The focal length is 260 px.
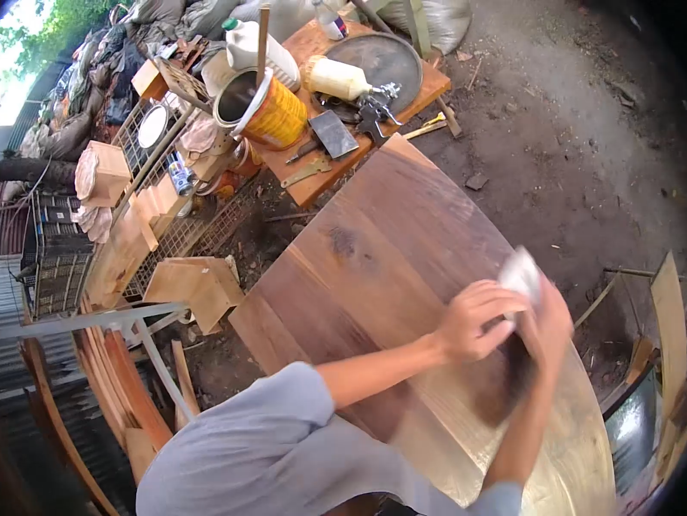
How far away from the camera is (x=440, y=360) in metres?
0.33

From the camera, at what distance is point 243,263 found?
1.67 m

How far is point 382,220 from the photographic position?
452 millimetres

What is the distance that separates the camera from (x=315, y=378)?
1.025 ft

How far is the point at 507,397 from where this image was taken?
1.177 ft

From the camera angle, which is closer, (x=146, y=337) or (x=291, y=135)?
(x=291, y=135)

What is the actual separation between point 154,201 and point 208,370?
4.813 feet

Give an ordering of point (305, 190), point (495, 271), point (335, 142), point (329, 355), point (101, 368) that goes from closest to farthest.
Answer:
point (495, 271), point (329, 355), point (335, 142), point (305, 190), point (101, 368)

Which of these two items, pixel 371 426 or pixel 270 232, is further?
pixel 270 232

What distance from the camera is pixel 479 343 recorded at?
0.30 m

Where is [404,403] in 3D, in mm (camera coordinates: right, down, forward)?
(122, 271, 436)

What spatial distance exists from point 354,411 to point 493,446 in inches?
12.22

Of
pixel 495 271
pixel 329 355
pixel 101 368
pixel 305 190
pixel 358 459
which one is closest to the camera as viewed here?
pixel 358 459

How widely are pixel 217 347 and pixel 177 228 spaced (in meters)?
0.93

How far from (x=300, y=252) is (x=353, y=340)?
0.20 metres

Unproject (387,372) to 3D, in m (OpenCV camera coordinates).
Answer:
(0.063, 0.156, 0.337)

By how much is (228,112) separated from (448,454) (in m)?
1.11

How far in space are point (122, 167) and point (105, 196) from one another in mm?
128

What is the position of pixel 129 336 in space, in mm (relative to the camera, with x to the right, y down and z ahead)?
(-1574, 567, 1413)

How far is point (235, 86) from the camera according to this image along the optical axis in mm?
675

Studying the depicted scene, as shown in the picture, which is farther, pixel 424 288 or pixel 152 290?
pixel 152 290

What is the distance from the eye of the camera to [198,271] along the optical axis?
1.47m

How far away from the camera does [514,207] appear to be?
1113mm
